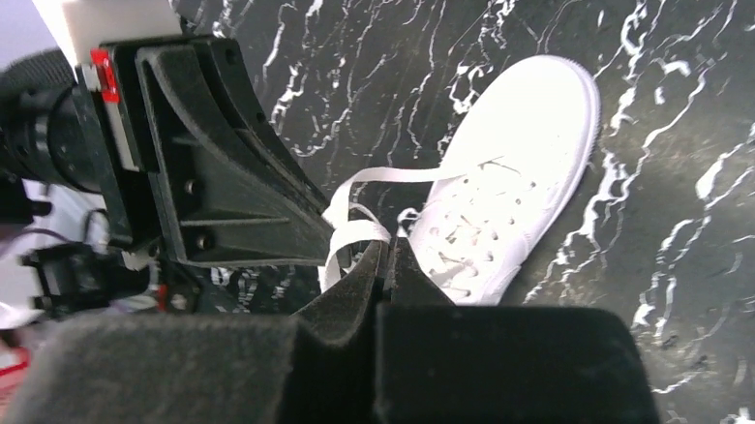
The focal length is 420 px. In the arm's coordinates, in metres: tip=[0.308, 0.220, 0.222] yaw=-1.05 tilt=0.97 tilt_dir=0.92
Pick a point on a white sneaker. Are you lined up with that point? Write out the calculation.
White sneaker: pixel (505, 177)
Where the gripper would land if lowered straight down: (494, 222)
Gap right in the image ≈ 0.004 m
Gap up in the image ≈ 0.027 m
Image right, in the arm's axes = (cos(yaw), sin(yaw)) = (cos(-1.05), sin(-1.05)) = (0.498, -0.867)
Image up, in the arm's axes = (-sin(yaw), cos(yaw)) = (0.867, 0.498)
Move = gap right · image right + gap up · image up = 0.004 · (0.498, -0.867) + 0.027 · (0.867, 0.498) = (0.025, 0.010) m
New position = tip + move = (0.308, 0.220) + (0.025, 0.010) = (0.333, 0.230) m
Length of the move = √(0.025² + 0.010²) = 0.027 m
Lined up (within 0.02 m)? 0.027 ≥ 0.02, so no
